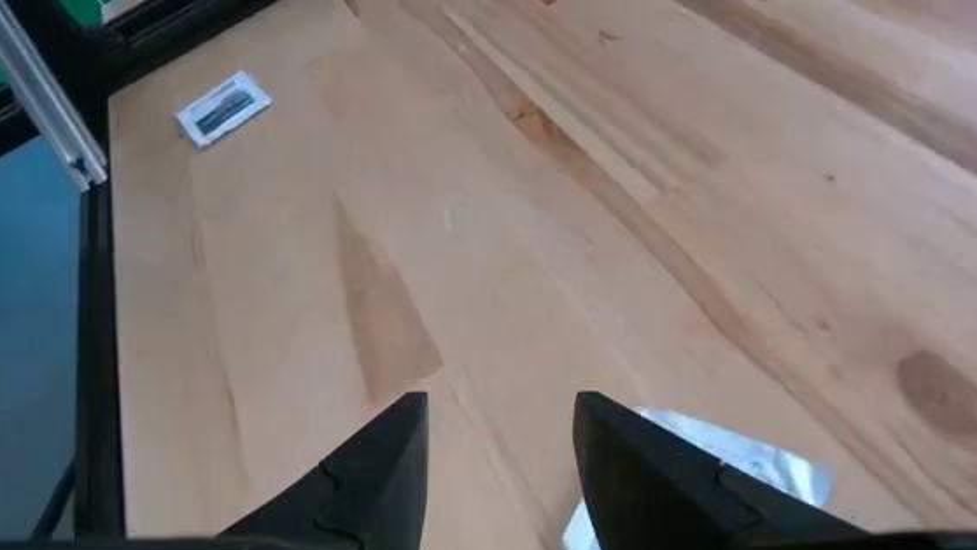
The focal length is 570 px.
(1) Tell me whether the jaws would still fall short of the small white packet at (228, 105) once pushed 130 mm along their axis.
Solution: Yes.
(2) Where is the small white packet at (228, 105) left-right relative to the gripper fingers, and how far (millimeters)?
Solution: Left: 150 mm.
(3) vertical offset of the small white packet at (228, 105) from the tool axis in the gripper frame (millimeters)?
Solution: Up: 55 mm.
